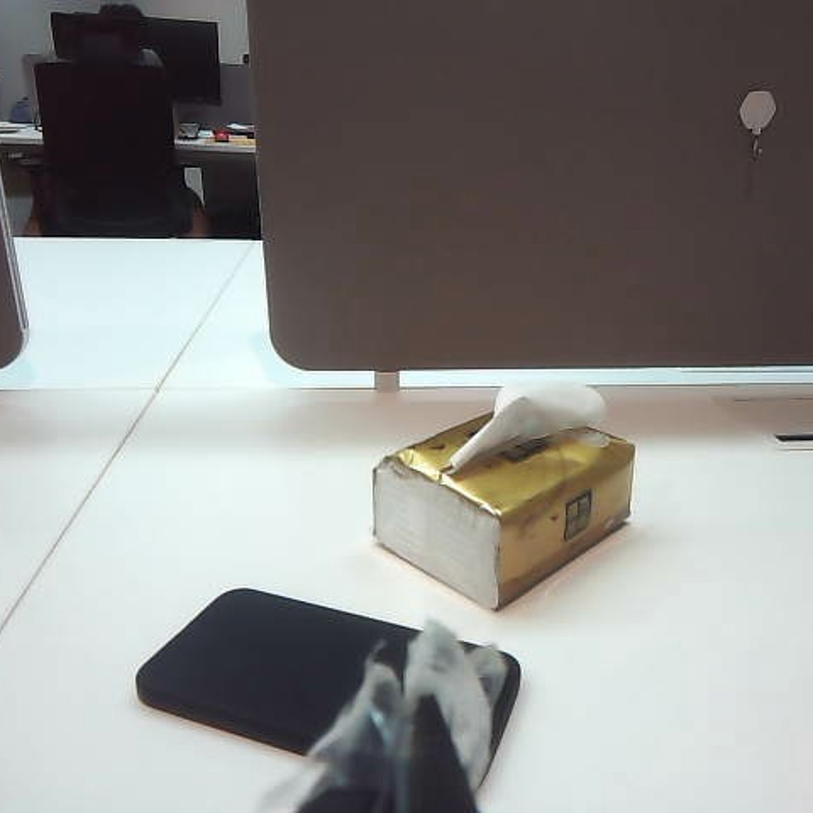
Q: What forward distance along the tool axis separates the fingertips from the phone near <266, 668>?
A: 18.3cm
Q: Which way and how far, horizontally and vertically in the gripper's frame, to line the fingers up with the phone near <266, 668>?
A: left 8.8cm, then down 19.3cm
